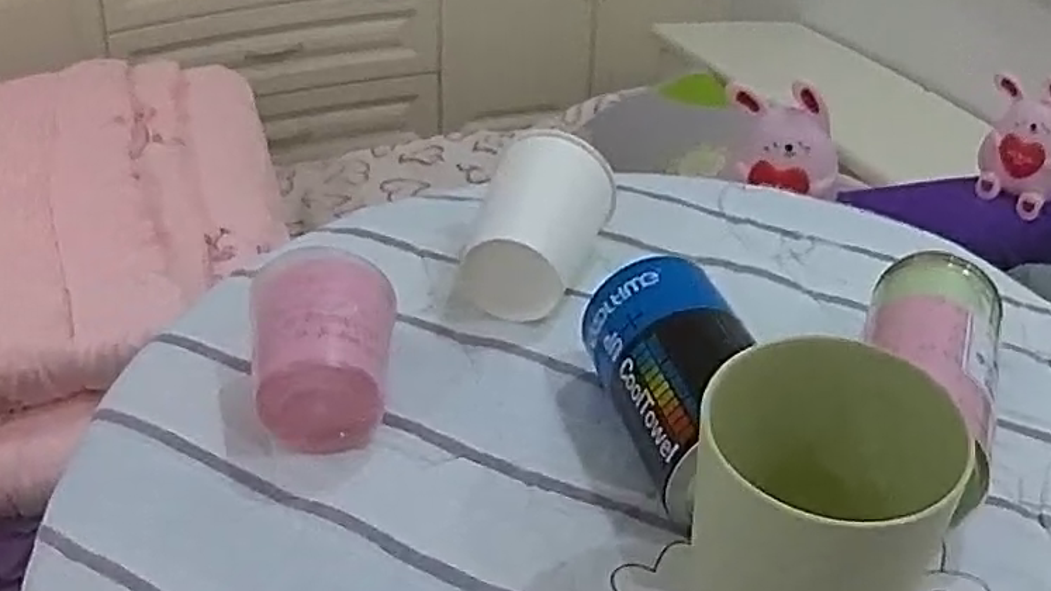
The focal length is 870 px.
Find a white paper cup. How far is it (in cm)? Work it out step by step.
Pixel: (548, 208)
Opposite edges: (484, 203), (591, 253)
Apparent size = √((591 − 484)² + (253 − 203)²) = 118 px
True size ≈ 6.0 cm
Distance = focal length × true size / apparent size = 870 × 6.0 / 118 = 44.2 cm
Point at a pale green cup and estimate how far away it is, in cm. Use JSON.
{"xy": [837, 456], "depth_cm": 28.0}
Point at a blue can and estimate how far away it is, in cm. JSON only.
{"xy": [657, 324], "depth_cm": 34.5}
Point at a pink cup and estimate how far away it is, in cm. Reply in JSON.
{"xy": [321, 311], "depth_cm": 33.5}
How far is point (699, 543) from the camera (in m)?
0.250
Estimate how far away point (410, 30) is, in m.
1.853
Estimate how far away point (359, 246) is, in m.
0.473
